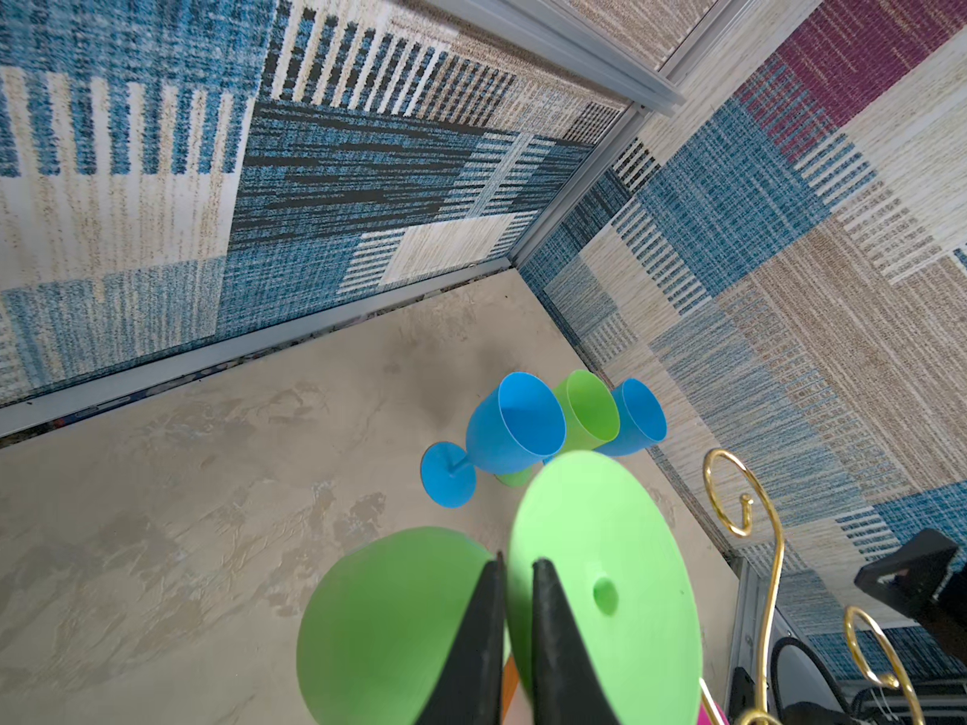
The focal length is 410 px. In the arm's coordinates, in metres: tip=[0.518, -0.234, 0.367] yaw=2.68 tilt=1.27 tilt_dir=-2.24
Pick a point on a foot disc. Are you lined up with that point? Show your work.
Foot disc: pixel (604, 565)
Going straight down, the gripper lands at: (256, 700)
Offset right in the image ≈ 0.034 m
Offset up in the image ≈ 0.012 m
Image right, in the arm's axes = (cos(yaw), sin(yaw)) = (cos(2.68), sin(2.68)) = (-0.895, 0.445)
Image up, in the arm's axes = (-sin(yaw), cos(yaw)) = (-0.445, -0.895)
Move = offset right × image right + offset up × image up = 0.034 × (-0.895, 0.445) + 0.012 × (-0.445, -0.895) = (-0.036, 0.004) m
Goal = tip + move = (0.518, -0.234) + (-0.036, 0.004) = (0.482, -0.230) m
Length of the move = √((-0.036)² + 0.004²) = 0.036 m
Lined up (within 0.02 m)? 0.036 ≥ 0.02, so no
